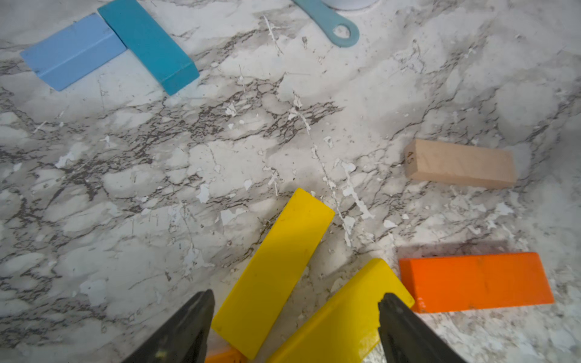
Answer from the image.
- Sideways and up-down adjustment to point the claw at the pale plain wood block seen at (436,160) in m?
- 0.106 meters to the right / 0.035 meters up
- Looking at this frame, should the TCP go left to align with the yellow block seen at (243,322)? Write 1 for yes and 0 for no.
- 1
- Compute the x-y correction (tool frame, no approach) needed to point the gripper at the light-blue block seen at (75,50). (in m)
- 0.164 meters to the left / 0.103 meters up
- Looking at this photo, what's the depth of the pale plain wood block seen at (436,160) in m?
- 0.150 meters
- Quick one: depth of the light-blue block seen at (75,50) in m?
- 0.153 meters
- Camera distance of the yellow block seen at (243,322) in m?
- 0.114 meters
